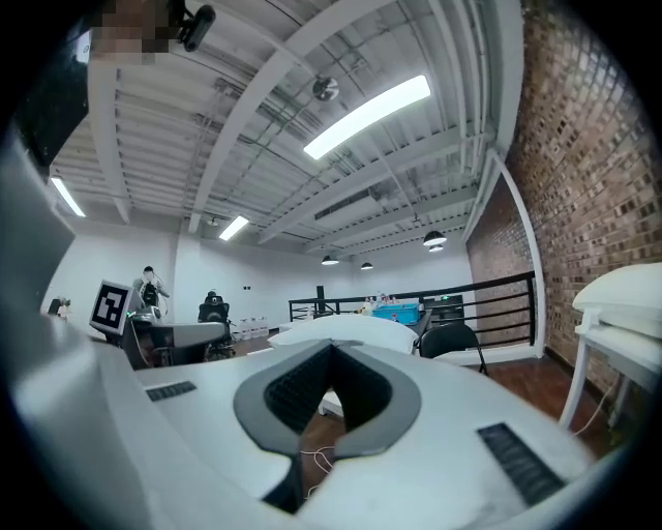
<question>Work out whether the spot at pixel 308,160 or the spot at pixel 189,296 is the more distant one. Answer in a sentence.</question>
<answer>The spot at pixel 189,296, it's more distant.</answer>
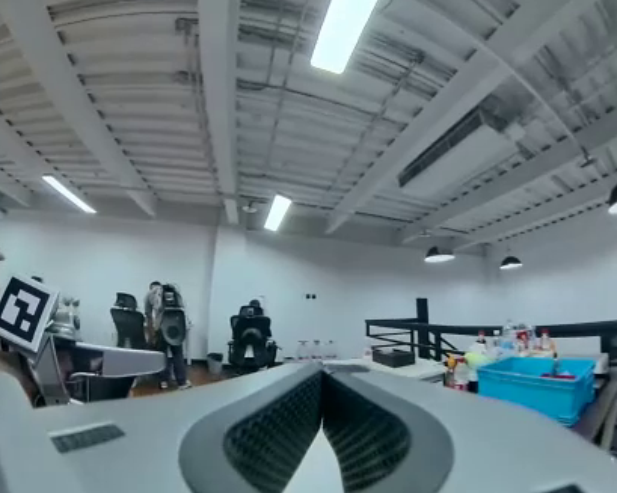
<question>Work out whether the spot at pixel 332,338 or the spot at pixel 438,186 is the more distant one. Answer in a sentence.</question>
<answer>The spot at pixel 332,338, it's more distant.</answer>
